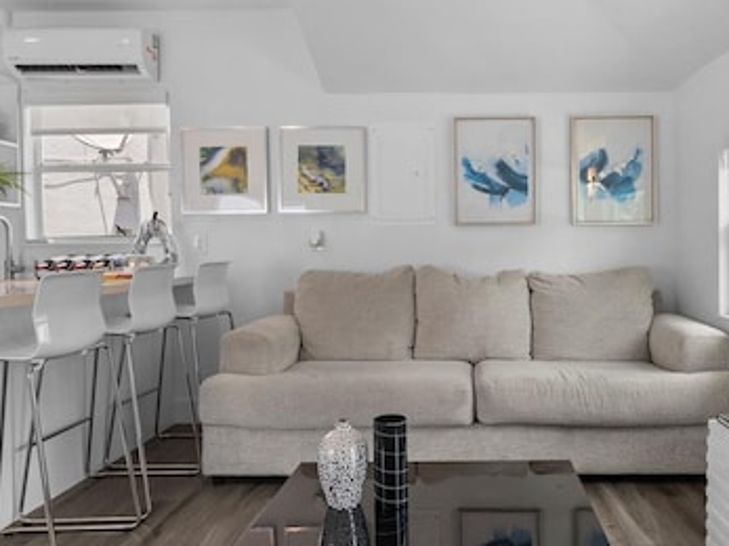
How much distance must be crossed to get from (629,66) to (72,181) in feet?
11.4

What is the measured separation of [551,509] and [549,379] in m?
1.41

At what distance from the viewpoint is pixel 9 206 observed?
4.35 meters

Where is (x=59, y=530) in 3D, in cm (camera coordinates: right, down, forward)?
(-118, 100, 273)

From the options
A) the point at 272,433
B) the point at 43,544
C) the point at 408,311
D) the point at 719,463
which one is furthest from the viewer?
the point at 408,311

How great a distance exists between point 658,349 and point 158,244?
2.89 meters

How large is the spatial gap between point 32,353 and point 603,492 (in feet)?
7.63

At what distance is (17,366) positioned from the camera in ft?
9.32

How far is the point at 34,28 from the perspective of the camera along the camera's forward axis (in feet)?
13.9

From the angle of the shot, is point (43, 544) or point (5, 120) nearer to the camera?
point (43, 544)

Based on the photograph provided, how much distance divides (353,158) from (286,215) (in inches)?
21.7

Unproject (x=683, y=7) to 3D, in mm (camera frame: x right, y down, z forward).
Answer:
(1471, -1223, 2997)

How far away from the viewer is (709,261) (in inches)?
140

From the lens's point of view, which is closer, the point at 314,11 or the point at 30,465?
the point at 30,465

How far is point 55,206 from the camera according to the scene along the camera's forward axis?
4427 millimetres

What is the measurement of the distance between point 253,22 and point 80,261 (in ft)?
5.86

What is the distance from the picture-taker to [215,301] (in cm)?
370

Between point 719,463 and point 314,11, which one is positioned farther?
point 314,11

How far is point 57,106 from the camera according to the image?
4396 millimetres

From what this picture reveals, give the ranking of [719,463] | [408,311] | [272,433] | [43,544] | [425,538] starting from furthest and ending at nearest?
[408,311], [272,433], [43,544], [719,463], [425,538]

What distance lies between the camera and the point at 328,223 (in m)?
4.26

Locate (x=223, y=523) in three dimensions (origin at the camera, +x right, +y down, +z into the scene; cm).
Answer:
(-55, 99, 274)

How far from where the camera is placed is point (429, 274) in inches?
153
